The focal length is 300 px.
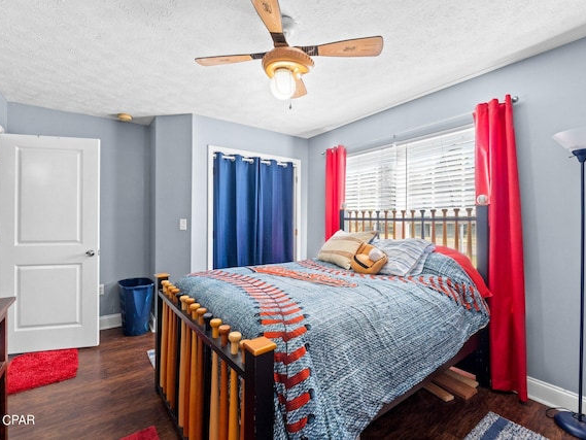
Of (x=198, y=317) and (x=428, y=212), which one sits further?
(x=428, y=212)

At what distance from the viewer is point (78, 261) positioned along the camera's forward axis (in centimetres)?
284

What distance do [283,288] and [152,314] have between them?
2.30m

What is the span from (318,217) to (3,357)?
10.1 ft

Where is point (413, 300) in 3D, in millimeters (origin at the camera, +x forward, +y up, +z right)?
(1687, -455, 681)

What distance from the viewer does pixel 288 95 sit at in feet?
5.43

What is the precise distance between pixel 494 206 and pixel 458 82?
108 cm

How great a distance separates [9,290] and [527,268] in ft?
13.9

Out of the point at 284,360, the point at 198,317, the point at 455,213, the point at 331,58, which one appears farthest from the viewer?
the point at 455,213

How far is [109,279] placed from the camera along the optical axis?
3321 mm

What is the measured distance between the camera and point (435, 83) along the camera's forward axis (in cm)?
250

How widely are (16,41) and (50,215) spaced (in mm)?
1515

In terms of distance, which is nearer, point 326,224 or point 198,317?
point 198,317

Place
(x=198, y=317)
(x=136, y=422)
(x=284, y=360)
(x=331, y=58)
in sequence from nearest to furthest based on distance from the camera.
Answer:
1. (x=284, y=360)
2. (x=198, y=317)
3. (x=136, y=422)
4. (x=331, y=58)

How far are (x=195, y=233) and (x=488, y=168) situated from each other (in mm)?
2751

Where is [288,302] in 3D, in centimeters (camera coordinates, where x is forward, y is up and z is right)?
(146, -40, -2)

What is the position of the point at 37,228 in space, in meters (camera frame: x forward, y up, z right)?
(2.74, -0.08, -2.37)

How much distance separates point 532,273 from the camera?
205 centimetres

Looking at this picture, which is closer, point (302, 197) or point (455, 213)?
point (455, 213)

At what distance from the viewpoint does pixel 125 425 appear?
1719 millimetres

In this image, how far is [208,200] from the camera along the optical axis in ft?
10.9

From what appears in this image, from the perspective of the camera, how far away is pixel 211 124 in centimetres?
332

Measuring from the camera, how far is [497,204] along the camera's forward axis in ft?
6.91
